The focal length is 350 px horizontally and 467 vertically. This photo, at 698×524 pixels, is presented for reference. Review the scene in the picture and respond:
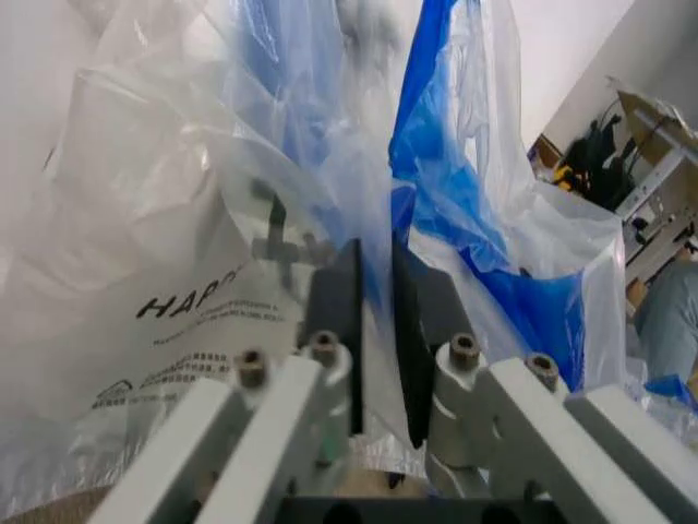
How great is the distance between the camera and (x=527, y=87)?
472 millimetres

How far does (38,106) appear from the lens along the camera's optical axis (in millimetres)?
197

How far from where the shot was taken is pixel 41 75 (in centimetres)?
19.0

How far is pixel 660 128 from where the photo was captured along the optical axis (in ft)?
4.176

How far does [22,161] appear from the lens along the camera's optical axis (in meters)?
0.206

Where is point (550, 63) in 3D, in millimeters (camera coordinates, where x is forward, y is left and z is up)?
(467, -279, 204)

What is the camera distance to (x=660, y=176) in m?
1.280

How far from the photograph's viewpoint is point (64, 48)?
0.189 metres

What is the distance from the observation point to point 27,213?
0.219m

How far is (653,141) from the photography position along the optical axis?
1390mm
